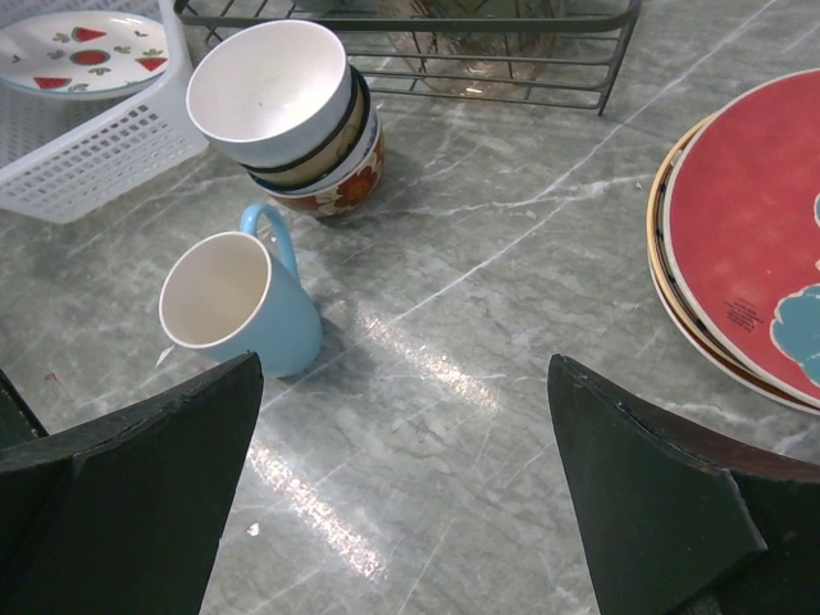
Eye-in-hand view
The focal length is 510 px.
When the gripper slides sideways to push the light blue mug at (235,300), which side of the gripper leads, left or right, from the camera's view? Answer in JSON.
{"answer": "left"}
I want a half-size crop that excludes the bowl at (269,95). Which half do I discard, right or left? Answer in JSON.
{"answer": "left"}
